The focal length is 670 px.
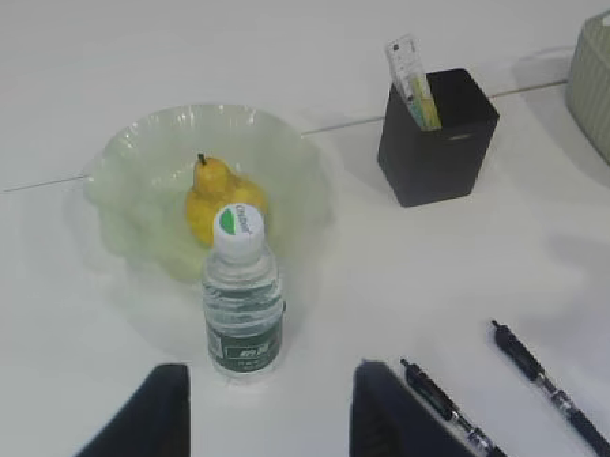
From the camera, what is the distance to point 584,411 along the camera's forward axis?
0.535 meters

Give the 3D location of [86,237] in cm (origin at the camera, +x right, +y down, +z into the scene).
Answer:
(-20.6, 0.8, 61.9)

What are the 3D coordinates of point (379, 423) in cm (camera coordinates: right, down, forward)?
(1.1, 2.9, 10.0)

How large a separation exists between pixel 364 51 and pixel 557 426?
1.589 ft

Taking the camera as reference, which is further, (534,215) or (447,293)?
(534,215)

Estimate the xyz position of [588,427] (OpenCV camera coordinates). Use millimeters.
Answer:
(208, 147, 511)

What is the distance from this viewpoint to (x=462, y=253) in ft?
2.062

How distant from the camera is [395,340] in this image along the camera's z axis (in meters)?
0.566

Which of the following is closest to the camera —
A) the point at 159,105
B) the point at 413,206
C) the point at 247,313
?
the point at 247,313

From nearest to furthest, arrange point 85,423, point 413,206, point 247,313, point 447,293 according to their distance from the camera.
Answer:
point 247,313, point 85,423, point 447,293, point 413,206

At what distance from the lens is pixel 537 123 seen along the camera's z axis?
0.750m

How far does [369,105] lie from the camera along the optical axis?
0.758 meters

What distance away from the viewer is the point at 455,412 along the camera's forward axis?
520 mm

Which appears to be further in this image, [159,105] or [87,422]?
[159,105]

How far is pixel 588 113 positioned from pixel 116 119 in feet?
1.635

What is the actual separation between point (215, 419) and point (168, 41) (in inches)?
19.50

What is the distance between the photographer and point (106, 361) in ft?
1.769

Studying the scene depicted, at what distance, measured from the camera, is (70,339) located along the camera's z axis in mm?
550

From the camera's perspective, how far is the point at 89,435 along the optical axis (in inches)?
19.66

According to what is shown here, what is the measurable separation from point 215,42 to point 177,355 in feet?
1.413

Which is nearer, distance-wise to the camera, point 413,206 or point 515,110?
point 413,206

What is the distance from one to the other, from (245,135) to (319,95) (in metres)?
0.135

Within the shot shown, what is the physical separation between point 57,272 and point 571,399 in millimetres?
443
